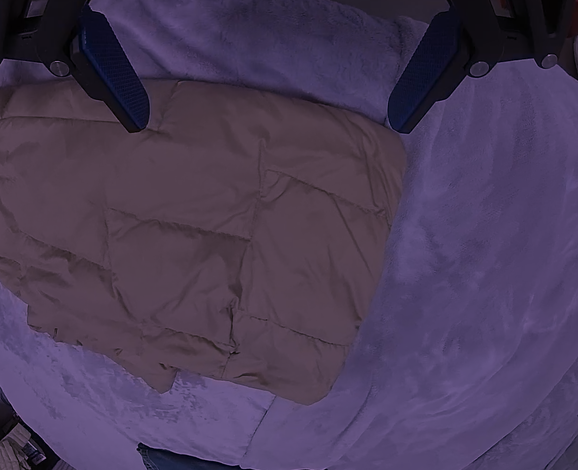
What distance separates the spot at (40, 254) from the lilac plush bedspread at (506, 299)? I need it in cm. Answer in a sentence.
My estimate is 49.7 cm.
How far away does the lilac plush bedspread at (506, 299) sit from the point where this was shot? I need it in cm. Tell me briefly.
Maybe 25.4 cm.
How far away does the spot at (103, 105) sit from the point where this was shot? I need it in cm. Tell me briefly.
17.7 cm.
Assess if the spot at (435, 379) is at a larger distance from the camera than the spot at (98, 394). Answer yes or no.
no
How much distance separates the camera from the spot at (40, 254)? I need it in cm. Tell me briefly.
21.1 cm, roughly.
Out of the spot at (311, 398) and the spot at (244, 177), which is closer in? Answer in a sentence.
The spot at (244, 177) is nearer the lens.
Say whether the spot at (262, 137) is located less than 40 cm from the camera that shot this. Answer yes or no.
yes
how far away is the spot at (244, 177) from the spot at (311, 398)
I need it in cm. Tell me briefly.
About 21.8 cm.
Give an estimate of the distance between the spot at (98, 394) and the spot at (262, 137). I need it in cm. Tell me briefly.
Roughly 56.0 cm in a straight line.
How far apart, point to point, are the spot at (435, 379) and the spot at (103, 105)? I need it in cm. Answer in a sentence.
It comes to 45.5 cm.
